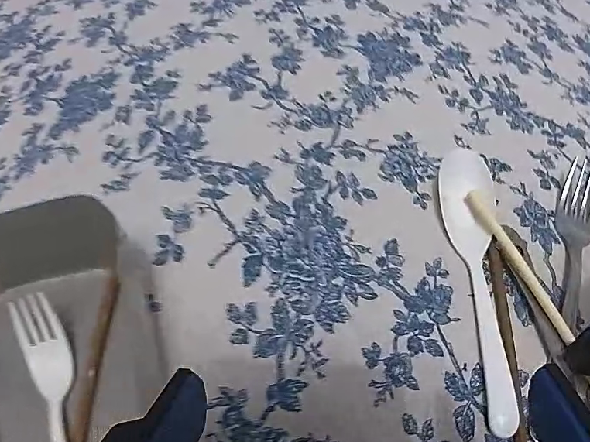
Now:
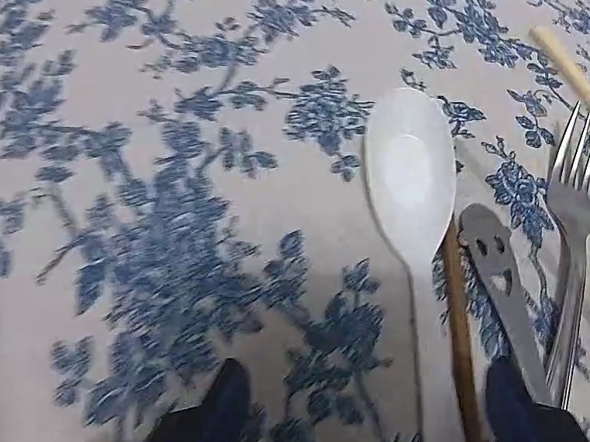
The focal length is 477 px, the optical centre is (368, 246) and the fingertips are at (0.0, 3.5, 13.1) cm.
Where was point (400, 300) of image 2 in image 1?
[463, 283]
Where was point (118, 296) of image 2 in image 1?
[274, 275]
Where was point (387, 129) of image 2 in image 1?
[451, 178]
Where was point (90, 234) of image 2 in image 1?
[248, 235]
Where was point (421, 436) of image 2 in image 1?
[481, 365]
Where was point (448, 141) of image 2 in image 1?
[490, 185]
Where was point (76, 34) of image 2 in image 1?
[205, 92]
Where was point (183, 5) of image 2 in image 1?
[290, 78]
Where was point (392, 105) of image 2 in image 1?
[453, 162]
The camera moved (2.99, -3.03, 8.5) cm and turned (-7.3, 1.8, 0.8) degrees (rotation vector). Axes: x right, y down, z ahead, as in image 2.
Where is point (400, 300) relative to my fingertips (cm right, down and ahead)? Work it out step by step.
In image 1: (463, 283)
Lens distortion: small
Corrected for the turn = (463, 283) rotated by (7.3, -1.8, -0.8) degrees = (447, 221)
Disparity in y = 221 - 300 = -79 px
Pixels from centre = 221 - 246 = -25 px
Depth = (focal length × move down - pixels from centre × move ahead) / disparity = (477 × (-3.03) - (-25) × 8.5) / (-79) = (-1445.31 - (-212.5)) / (-79) = -1232.81 / (-79) = 15.6 cm
Right of the camera = (x - centre x) × depth / focal length = (400 - 368) × 15.6 / 477 = 1.0 cm
Down from the camera = (y - centre y) × depth / focal length = (300 - 246) × 15.6 / 477 = 1.8 cm
Offset = (right, down, depth) - fingertips = (1.0, 1.8, 15.6) - (0.0, 3.5, 13.1) = (1.0, -1.7, 2.5) cm
Is that point where the fingertips would close? no
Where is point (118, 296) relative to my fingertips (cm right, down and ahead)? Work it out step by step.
In image 1: (274, 275)
Lens distortion: too large to triangulate
Depth ≈ 14.0 cm
Right of the camera ≈ -8.2 cm
Down from the camera ≈ 1.6 cm
Offset = (right, down, depth) - fingertips = (-8.2, 1.6, 14.0) - (0.0, 3.5, 13.1) = (-8.2, -1.9, 0.9) cm
Is that point where the fingertips would close? no
